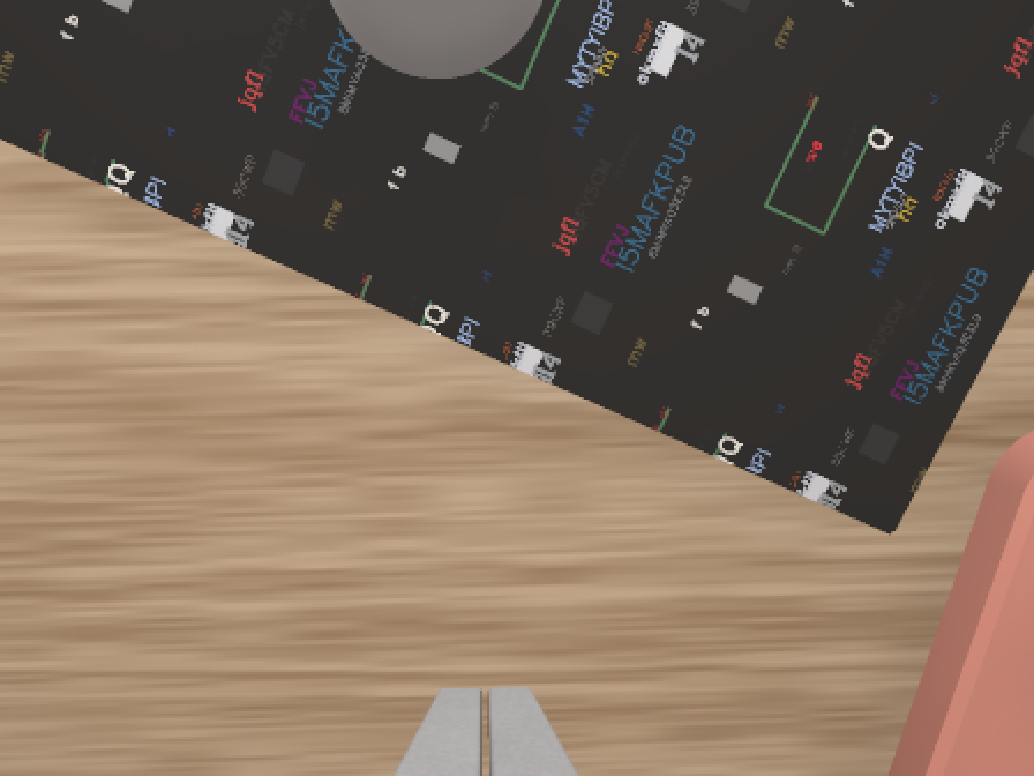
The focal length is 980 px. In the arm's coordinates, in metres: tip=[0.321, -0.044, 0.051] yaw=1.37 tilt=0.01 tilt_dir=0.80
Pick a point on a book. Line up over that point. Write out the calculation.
Book: at (622, 160)
Spot straight below the gripper: (478, 540)
Gap right in the image ≈ 0.030 m
Gap up in the image ≈ 0.085 m
Image right, in the arm's axes = (cos(yaw), sin(yaw)) = (cos(1.37), sin(1.37)) = (0.199, 0.980)
Image up, in the arm's axes = (-sin(yaw), cos(yaw)) = (-0.980, 0.199)
Move = gap right × image right + gap up × image up = 0.030 × (0.199, 0.980) + 0.085 × (-0.980, 0.199) = (-0.077, 0.046) m
New position = tip + move = (0.321, -0.044) + (-0.077, 0.046) = (0.244, 0.002) m
Length of the move = √((-0.077)² + 0.046²) = 0.090 m
Lined up before moving (within 0.02 m)? 0.090 ≥ 0.02, so no
